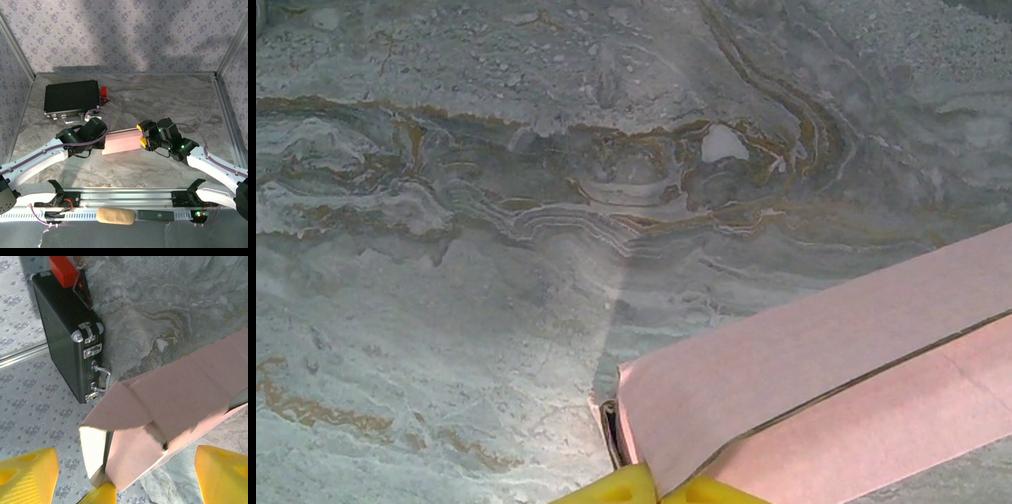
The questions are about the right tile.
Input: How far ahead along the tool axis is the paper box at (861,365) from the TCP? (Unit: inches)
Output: 1.2
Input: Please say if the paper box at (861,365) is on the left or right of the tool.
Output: right
